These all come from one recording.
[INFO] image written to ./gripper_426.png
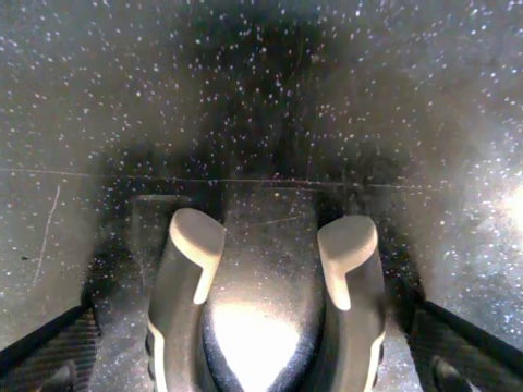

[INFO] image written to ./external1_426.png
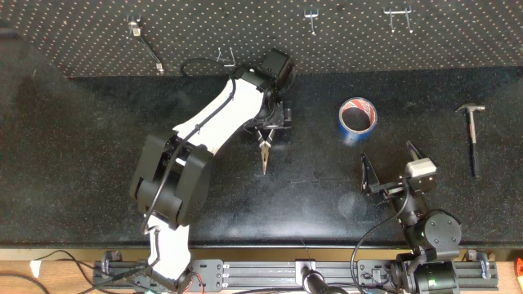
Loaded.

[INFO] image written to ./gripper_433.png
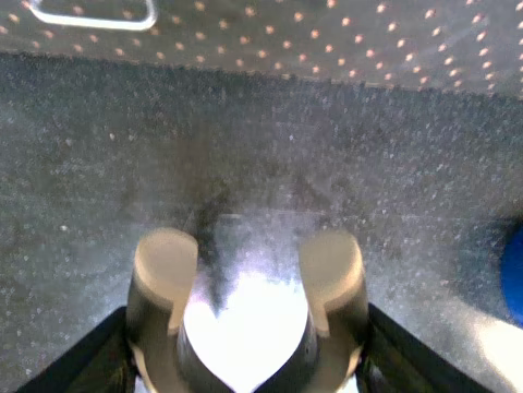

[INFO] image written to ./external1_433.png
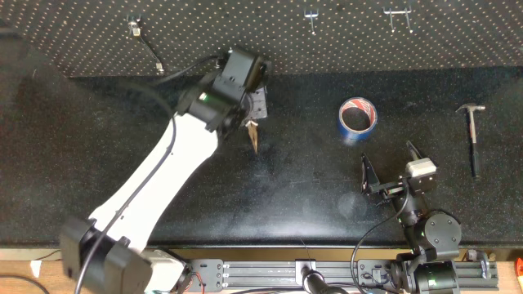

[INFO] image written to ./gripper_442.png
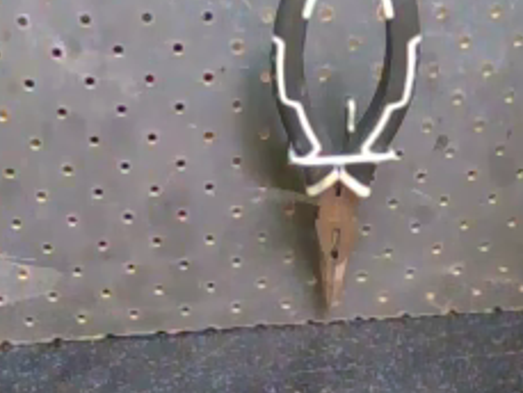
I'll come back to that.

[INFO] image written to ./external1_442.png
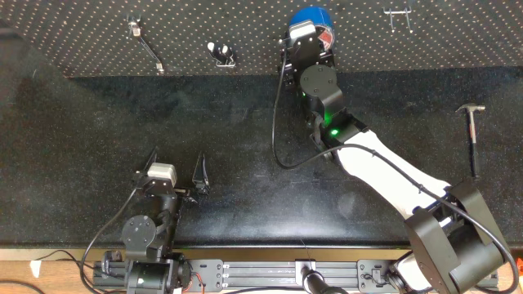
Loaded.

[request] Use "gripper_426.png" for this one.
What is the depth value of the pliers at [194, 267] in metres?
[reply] 0.074 meters
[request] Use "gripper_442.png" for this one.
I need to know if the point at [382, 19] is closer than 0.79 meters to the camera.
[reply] yes
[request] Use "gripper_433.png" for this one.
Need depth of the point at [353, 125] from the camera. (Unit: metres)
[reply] 0.259 meters
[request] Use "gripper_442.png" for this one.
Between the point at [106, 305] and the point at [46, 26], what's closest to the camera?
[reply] the point at [46, 26]
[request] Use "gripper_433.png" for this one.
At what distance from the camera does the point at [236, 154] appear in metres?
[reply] 0.244 meters
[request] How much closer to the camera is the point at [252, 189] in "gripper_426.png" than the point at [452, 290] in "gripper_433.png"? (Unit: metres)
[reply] 0.185 meters
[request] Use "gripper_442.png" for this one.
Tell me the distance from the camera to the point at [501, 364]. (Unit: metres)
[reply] 0.365 meters
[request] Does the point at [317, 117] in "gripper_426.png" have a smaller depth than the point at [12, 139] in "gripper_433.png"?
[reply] yes
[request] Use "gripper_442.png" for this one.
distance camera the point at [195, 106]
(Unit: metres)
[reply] 0.334 meters
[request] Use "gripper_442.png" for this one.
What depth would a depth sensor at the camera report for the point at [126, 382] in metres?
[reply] 0.338 meters
